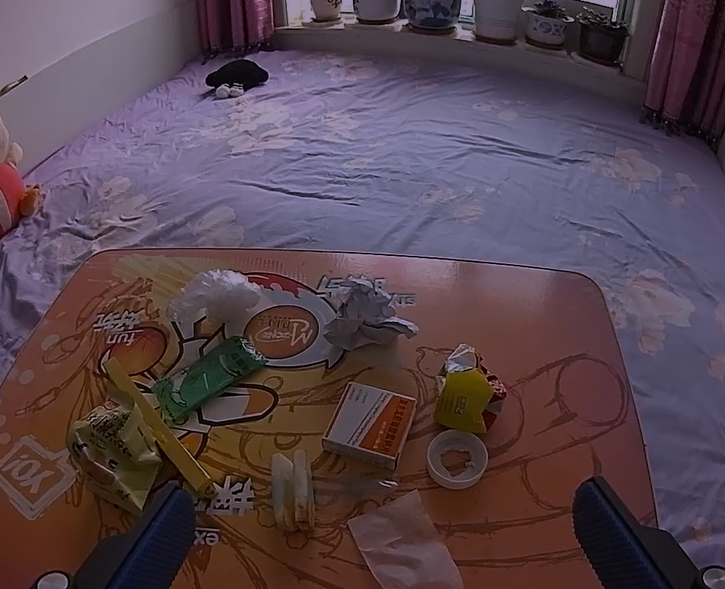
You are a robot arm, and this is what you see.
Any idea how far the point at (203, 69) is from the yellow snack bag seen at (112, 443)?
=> Straight-line distance, the point at (203, 69) to the yellow snack bag seen at (112, 443): 1843 mm.
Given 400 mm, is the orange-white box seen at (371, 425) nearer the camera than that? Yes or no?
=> yes
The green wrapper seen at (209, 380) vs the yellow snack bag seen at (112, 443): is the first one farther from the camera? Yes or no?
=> yes
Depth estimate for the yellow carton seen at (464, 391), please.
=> The distance between the camera and the yellow carton seen at (464, 391) comes out to 291 mm.
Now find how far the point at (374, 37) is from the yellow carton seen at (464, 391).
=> A straight line from the yellow carton seen at (464, 391) to the point at (374, 37) would be 1758 mm long.
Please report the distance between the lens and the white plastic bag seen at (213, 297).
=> The depth at the white plastic bag seen at (213, 297) is 371 mm.
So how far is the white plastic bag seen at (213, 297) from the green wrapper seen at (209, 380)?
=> In the real scene, the white plastic bag seen at (213, 297) and the green wrapper seen at (209, 380) are separated by 71 mm, point to point.
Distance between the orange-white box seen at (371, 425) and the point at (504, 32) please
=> The orange-white box seen at (371, 425) and the point at (504, 32) sit about 1674 mm from each other.
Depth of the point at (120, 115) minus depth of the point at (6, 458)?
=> Measured from the camera, the point at (120, 115) sits behind the point at (6, 458) by 1174 mm.
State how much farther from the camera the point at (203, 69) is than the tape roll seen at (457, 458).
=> The depth gap between the tape roll seen at (457, 458) and the farther point at (203, 69) is 1409 mm.
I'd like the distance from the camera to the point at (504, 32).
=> The camera is separated from the point at (504, 32) by 1469 mm.
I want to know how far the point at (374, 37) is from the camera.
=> The camera sees the point at (374, 37) at a depth of 1659 mm.
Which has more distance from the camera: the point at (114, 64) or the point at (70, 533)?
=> Between the point at (70, 533) and the point at (114, 64), the one lying at greater depth is the point at (114, 64).
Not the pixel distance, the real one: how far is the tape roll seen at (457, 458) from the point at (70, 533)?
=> Measured in 3D, the distance from the tape roll seen at (457, 458) to the point at (70, 533) is 284 mm.
